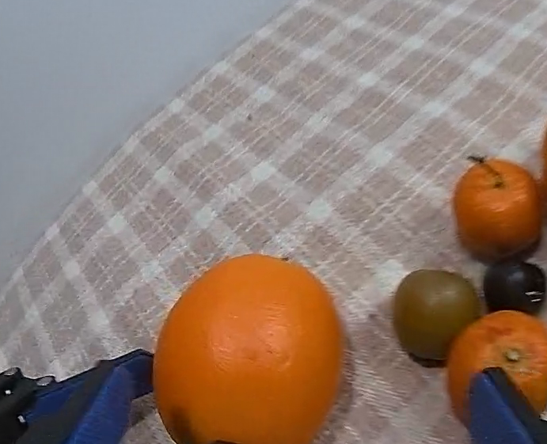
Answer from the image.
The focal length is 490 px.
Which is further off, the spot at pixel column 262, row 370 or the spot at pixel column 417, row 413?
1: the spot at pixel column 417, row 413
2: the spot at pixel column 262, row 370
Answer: 1
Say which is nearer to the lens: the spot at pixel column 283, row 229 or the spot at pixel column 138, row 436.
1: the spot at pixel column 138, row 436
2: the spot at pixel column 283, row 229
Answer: 1
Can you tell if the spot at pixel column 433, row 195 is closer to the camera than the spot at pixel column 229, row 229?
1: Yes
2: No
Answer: 1
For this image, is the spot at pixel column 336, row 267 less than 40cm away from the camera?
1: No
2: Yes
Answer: 2
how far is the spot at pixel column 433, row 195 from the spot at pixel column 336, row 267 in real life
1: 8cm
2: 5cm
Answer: 2
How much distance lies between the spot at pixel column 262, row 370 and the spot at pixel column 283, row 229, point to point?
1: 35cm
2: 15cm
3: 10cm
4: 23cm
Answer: 3
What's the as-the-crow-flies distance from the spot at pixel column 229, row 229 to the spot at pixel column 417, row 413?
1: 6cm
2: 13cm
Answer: 2
